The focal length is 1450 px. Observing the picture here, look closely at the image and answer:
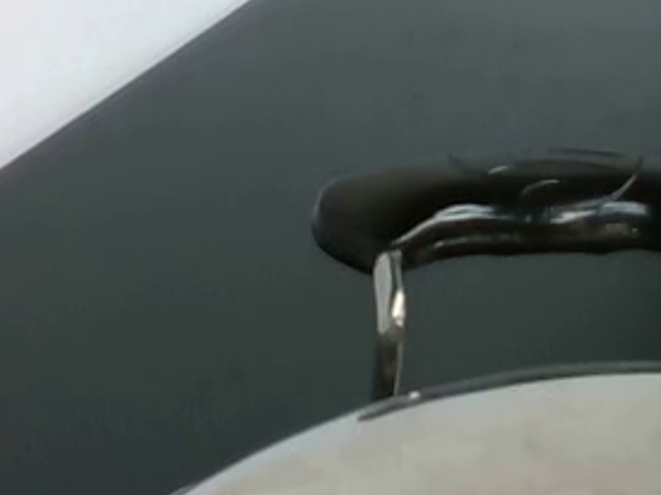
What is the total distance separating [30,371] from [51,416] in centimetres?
2.9

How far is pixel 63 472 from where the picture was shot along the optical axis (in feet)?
1.489

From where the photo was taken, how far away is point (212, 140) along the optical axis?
0.664 metres

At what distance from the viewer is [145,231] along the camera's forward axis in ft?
1.934

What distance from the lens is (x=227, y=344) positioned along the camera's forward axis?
20.37 inches

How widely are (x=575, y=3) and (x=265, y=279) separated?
1.161 ft

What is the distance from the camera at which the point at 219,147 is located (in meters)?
0.657

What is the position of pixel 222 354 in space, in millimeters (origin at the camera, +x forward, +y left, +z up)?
(513, 38, -38)

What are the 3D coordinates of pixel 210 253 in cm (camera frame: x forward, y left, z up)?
(57.4, 4.7, -0.2)

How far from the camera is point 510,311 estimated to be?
0.542 m

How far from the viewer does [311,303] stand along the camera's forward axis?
0.542 metres

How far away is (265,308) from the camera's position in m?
0.540

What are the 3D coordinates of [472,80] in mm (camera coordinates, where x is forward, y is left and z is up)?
(730, -71, 84)

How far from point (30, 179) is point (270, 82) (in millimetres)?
144

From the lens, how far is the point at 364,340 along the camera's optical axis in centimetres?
52.2
